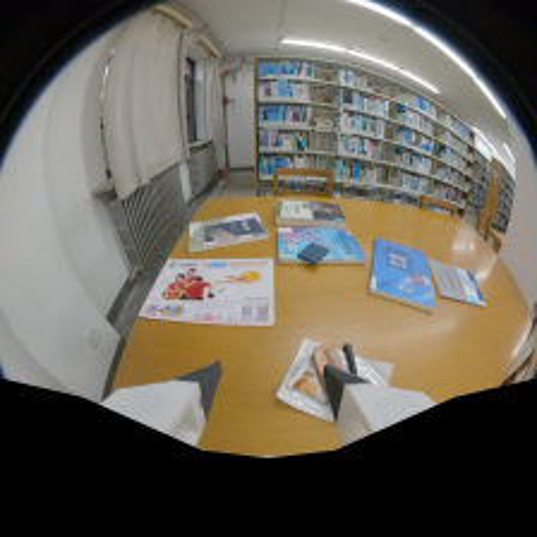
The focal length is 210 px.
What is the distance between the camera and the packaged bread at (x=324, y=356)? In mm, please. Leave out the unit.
326

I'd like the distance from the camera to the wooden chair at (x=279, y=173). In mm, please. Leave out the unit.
1204

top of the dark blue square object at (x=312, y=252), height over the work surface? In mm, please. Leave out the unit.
24

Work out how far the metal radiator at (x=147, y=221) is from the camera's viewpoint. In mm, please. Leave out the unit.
1550

